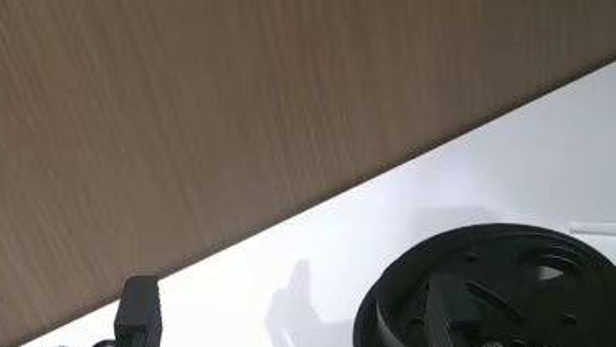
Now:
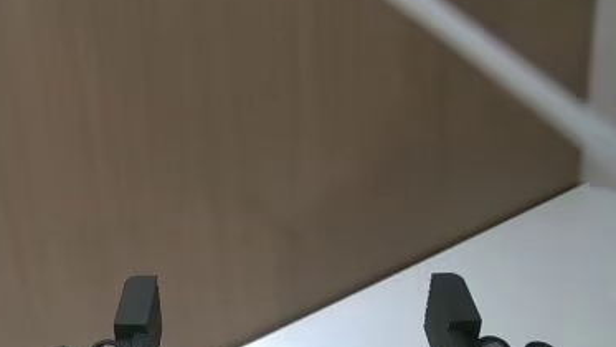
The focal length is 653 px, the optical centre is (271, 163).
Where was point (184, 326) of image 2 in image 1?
[331, 145]
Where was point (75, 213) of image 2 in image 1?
[194, 22]
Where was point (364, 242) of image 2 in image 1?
[539, 42]
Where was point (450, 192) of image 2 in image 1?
out of view
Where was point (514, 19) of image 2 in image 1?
out of view
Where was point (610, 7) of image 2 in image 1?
out of view
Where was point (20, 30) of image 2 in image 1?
out of view
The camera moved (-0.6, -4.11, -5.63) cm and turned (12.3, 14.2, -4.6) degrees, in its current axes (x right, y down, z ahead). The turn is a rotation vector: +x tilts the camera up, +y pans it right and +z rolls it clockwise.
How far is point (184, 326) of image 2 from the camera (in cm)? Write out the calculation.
Match in image 1: (331, 145)
Lens distortion: small
Without the rotation = (331, 145) rotated by (-12.3, -14.2, 4.6) degrees = (163, 286)
Parallax in y = 286 - 326 = -40 px
Pixels from centre = 286 - 163 = 123 px
Depth = (focal length × move down - pixels from centre × move ahead) / parallax = (653 × (-4.11) - 123 × (-5.63)) / (-40) = (-2683.83 - (-692.49)) / (-40) = -1991.34 / (-40) = 49.8 cm
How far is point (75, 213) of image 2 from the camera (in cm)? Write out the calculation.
Match in image 1: (194, 22)
Lens distortion: small
Without the rotation = (194, 22) rotated by (-12.3, -14.2, 4.6) degrees = (32, 148)
Parallax in y = 148 - 213 = -65 px
Pixels from centre = 148 - 163 = -15 px
Depth = (focal length × move down - pixels from centre × move ahead) / parallax = (653 × (-4.11) - (-15) × (-5.63)) / (-65) = (-2683.83 - 84.45) / (-65) = -2768.28 / (-65) = 42.6 cm
